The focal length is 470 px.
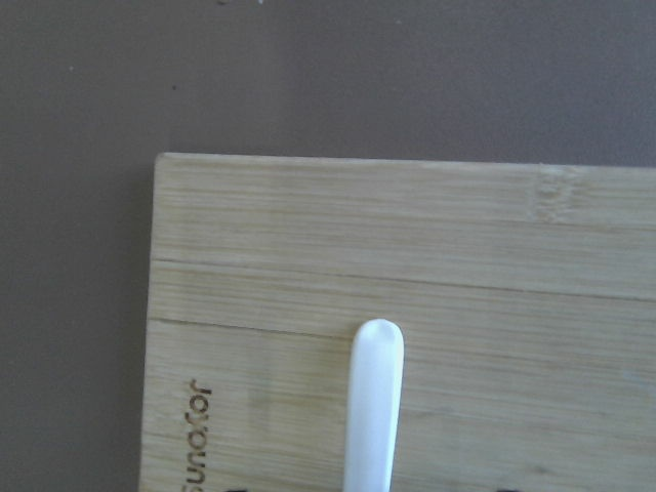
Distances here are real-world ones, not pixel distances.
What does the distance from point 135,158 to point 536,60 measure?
0.161 metres

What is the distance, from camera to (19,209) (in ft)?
0.696

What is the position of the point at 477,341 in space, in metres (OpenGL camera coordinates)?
(0.050, -0.033, -0.159)

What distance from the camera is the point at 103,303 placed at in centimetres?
20.5

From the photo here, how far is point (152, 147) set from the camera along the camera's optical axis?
199 mm

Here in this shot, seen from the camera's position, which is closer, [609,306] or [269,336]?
[609,306]

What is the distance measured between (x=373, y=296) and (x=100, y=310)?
121 millimetres

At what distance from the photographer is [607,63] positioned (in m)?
0.165

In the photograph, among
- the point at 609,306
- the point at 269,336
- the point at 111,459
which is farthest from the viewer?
the point at 111,459

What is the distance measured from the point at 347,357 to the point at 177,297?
68 mm

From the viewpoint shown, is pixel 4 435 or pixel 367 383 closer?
pixel 367 383

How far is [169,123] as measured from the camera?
0.645 feet

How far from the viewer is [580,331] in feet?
0.503

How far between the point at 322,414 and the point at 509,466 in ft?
0.214

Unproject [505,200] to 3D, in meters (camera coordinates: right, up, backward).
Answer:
(0.058, 0.015, -0.157)

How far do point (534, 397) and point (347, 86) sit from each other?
0.129 metres

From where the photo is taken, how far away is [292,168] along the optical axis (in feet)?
0.560

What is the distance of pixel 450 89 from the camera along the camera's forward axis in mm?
175

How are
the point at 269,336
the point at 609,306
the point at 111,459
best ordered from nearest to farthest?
the point at 609,306 → the point at 269,336 → the point at 111,459

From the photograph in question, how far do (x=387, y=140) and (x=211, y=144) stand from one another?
0.234ft

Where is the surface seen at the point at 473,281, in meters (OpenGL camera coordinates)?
(0.048, -0.012, -0.159)

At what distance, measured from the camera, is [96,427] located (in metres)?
0.207
